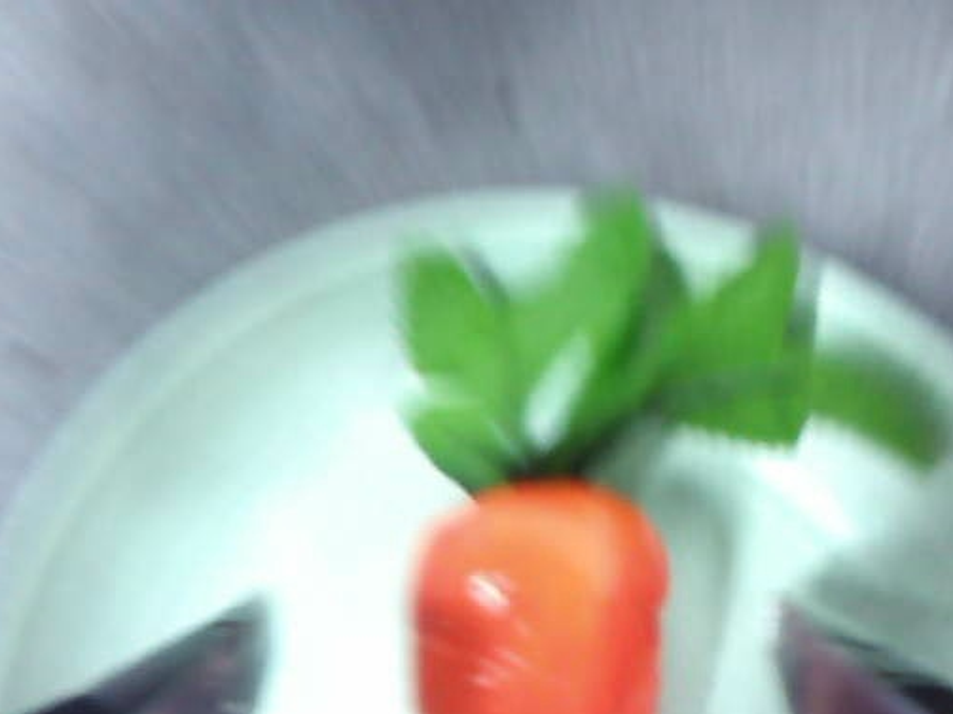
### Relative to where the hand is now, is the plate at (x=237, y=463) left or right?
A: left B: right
A

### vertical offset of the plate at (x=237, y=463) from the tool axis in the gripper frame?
0.5 centimetres up

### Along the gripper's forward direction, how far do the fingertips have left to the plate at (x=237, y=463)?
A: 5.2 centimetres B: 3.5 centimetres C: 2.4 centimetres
A

